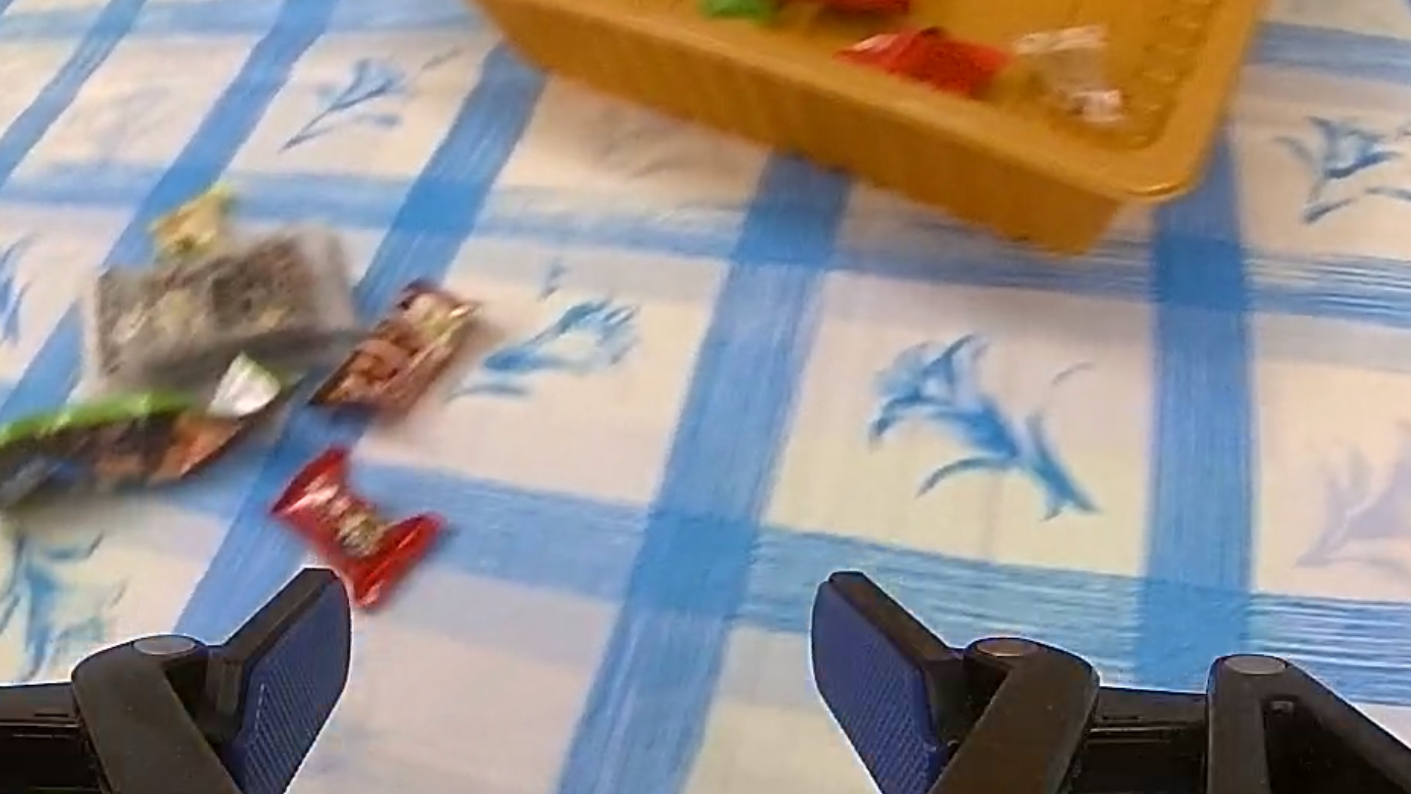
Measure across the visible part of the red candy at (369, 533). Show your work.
Physical span ≈ 3.7 cm
Endpoints: (304, 468), (406, 570)
Apparent span = √((406 − 304)² + (570 − 468)²) = 144 px
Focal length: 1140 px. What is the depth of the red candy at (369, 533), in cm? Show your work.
Distance from the camera = focal length × physical span ÷ apparent span = 1140 × 3.7 ÷ 144 = 29.3 cm
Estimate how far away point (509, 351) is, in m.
0.327
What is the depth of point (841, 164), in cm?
33.5
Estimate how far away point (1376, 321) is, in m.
0.260
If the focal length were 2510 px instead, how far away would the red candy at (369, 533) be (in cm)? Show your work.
Distance from the camera = focal length × physical span ÷ apparent span = 2510 × 3.7 ÷ 144 = 64.5 cm
